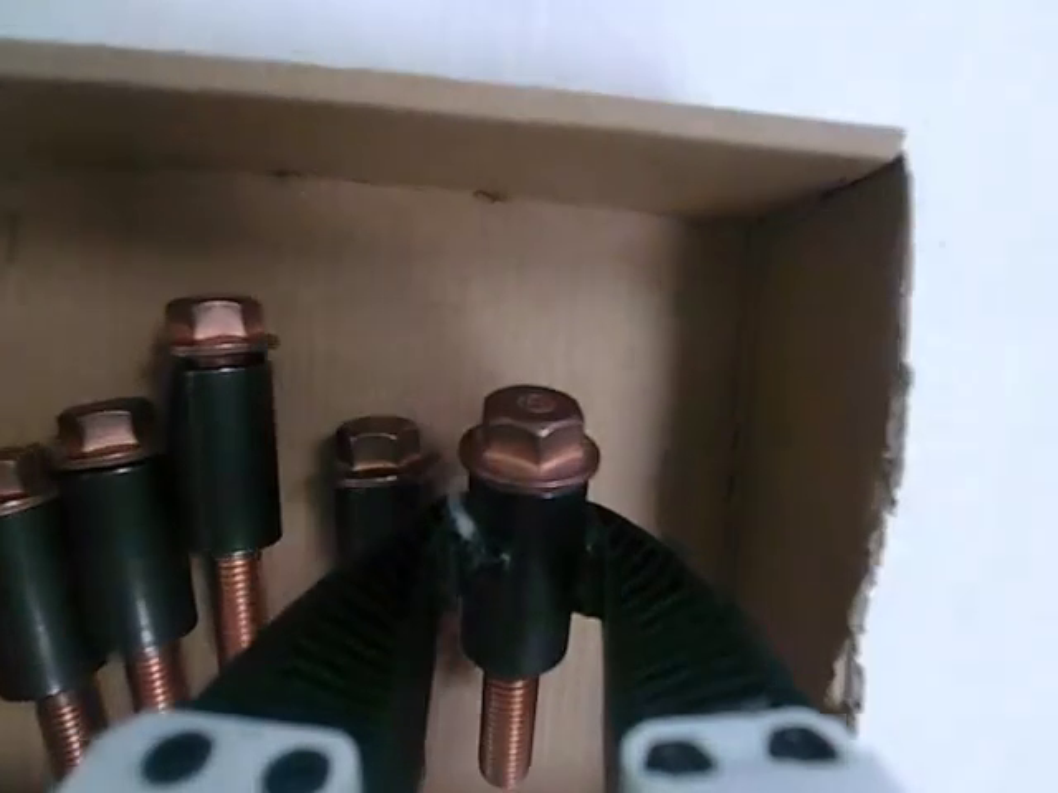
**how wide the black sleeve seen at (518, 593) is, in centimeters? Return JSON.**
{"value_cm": 2.0}

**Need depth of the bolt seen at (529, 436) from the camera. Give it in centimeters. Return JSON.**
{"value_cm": 11.2}

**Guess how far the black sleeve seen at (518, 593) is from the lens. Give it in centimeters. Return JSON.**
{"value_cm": 12.0}

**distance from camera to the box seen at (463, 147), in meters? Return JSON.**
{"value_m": 0.119}

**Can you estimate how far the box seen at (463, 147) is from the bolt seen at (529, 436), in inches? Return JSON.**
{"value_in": 1.9}

